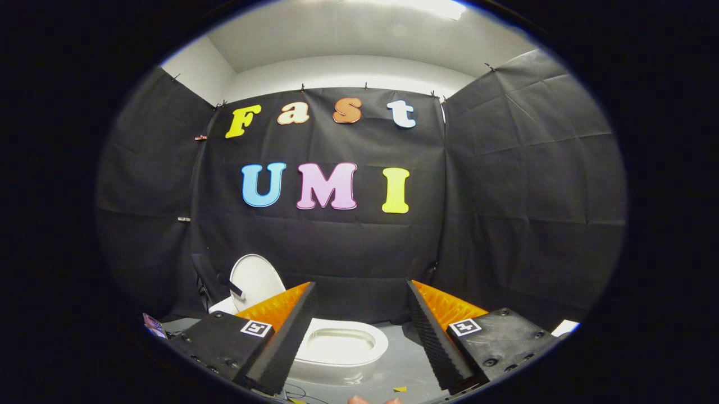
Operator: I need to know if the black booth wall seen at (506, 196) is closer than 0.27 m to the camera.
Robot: No
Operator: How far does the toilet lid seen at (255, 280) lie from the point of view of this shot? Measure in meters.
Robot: Measured from the camera, the toilet lid seen at (255, 280) is 0.502 m away.
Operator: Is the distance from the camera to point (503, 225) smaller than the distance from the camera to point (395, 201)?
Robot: Yes
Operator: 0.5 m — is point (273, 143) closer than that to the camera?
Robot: No
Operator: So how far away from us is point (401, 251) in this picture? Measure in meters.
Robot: Seen from the camera, point (401, 251) lies at a depth of 1.072 m.
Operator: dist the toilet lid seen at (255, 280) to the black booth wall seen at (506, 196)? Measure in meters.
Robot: As the crow flies, the toilet lid seen at (255, 280) to the black booth wall seen at (506, 196) is 1.134 m.
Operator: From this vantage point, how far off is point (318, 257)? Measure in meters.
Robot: Point (318, 257) is at a depth of 1.044 m.
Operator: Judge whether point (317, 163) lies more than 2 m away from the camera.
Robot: No
